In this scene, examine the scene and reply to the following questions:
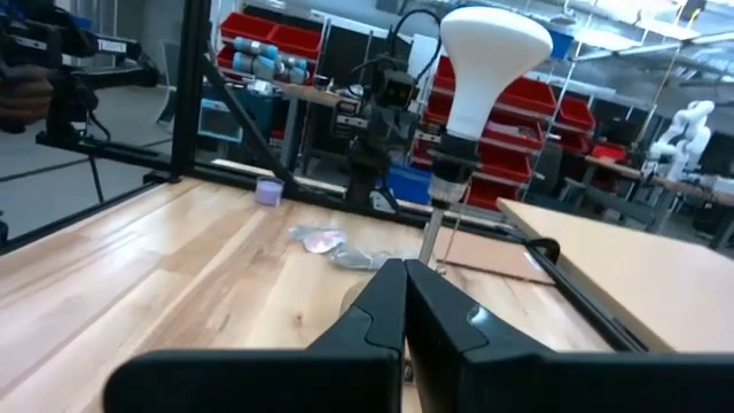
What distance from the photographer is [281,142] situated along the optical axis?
2816 millimetres

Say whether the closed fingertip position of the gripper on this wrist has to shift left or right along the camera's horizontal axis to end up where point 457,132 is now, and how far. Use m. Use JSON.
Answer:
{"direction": "right", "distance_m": 0.066}

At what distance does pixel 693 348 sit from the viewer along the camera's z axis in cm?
49.2

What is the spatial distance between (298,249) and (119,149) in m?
0.491

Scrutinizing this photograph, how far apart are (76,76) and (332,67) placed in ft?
13.145

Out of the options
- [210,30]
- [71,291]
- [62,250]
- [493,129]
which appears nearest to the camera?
[71,291]

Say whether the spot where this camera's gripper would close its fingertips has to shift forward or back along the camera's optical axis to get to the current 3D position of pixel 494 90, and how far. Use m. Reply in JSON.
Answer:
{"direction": "forward", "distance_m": 0.202}

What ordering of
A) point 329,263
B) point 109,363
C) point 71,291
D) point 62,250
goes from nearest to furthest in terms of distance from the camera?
point 109,363, point 71,291, point 62,250, point 329,263

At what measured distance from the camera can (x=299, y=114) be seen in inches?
106.62

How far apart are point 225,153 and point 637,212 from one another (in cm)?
338.6

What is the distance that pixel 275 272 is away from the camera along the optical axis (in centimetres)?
47.5

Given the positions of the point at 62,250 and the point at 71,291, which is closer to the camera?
the point at 71,291

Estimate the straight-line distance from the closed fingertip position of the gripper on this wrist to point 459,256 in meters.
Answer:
0.566

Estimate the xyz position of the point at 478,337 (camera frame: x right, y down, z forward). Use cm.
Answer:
(1.8, 2.2, 6.1)

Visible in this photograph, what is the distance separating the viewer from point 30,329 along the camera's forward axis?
0.287 m

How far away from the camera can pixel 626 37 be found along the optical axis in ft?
13.219

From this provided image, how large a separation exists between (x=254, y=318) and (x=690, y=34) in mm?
5278

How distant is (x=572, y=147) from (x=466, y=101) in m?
3.960

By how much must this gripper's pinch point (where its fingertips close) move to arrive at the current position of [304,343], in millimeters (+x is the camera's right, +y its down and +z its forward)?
(-75, 114, 246)

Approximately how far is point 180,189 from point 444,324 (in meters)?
0.707

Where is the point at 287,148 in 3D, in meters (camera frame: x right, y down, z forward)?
(-0.598, -0.420, 2.635)

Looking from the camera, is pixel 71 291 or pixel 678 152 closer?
pixel 71 291

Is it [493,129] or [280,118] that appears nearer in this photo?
[280,118]

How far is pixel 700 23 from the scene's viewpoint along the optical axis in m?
3.825

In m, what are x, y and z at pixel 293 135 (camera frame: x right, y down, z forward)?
(-0.559, -0.512, 2.644)

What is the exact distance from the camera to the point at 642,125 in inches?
160.94

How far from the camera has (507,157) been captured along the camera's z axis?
3.426 meters
